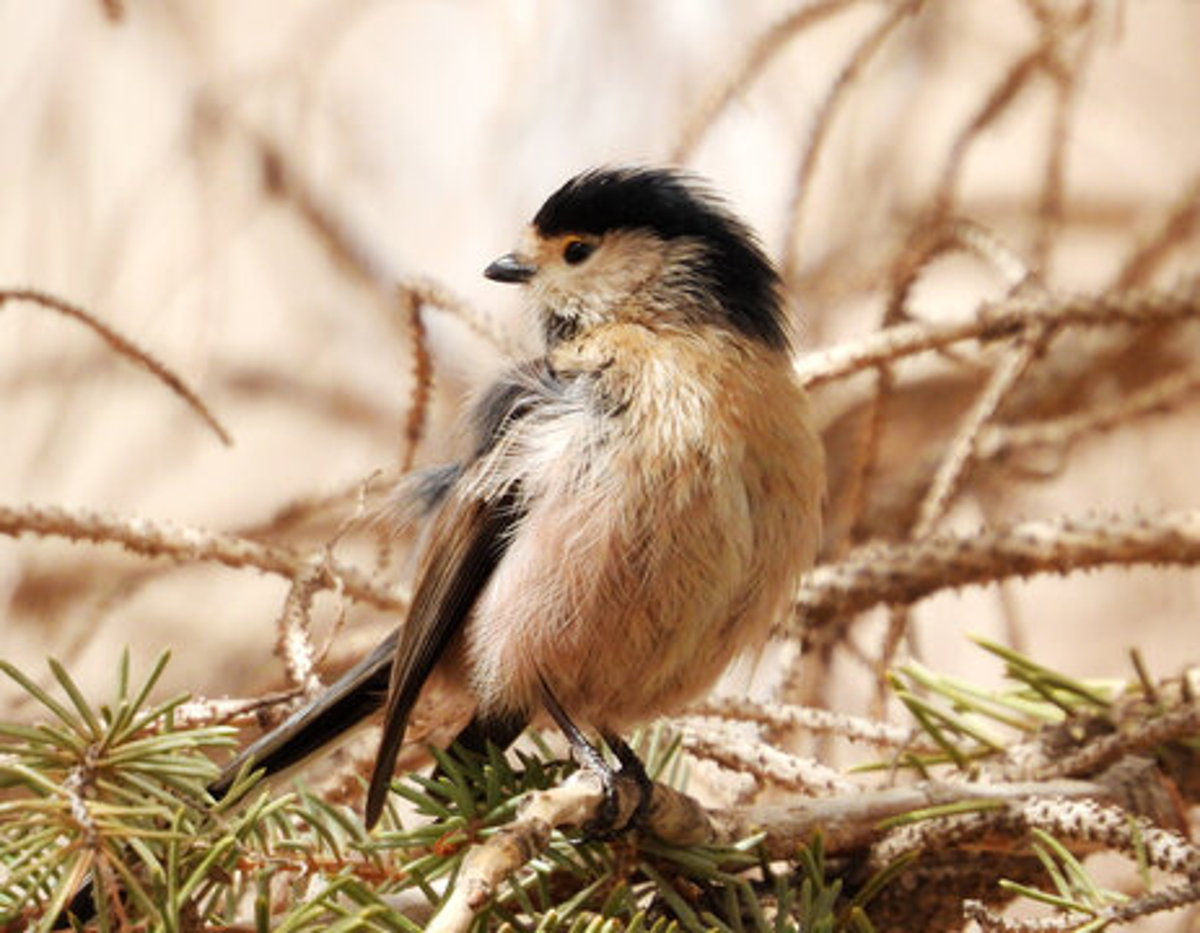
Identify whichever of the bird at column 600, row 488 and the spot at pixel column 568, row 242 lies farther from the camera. I think the spot at pixel column 568, row 242.
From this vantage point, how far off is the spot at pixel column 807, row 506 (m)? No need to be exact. It's 0.23 meters away.
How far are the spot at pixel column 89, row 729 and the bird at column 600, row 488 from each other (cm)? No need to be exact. It comes to 6 centimeters.
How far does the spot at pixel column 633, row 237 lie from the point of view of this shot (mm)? 245 millimeters, roughly.
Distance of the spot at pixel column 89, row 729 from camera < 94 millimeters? No
